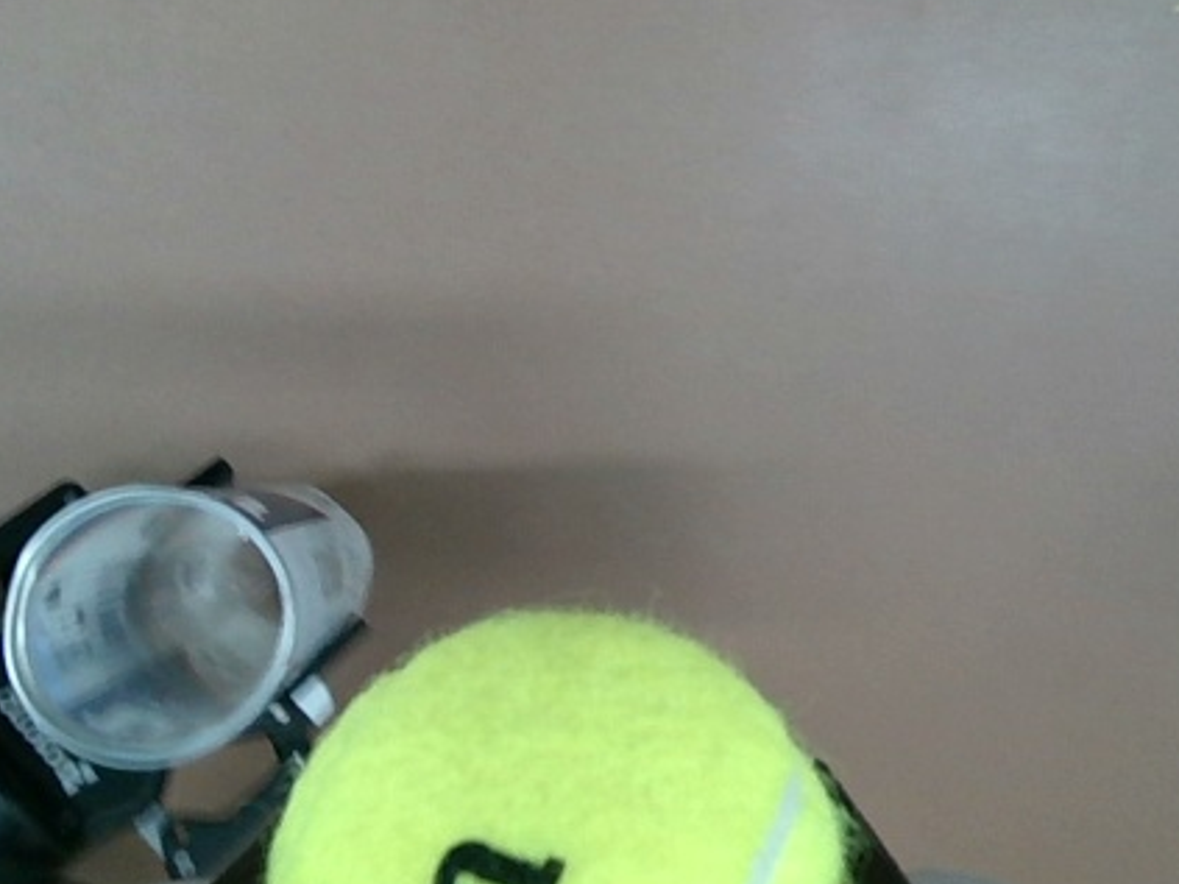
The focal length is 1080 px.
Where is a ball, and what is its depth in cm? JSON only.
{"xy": [564, 854], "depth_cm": 10.0}
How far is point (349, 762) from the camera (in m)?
0.111
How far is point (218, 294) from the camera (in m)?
0.481
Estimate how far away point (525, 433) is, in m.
0.490
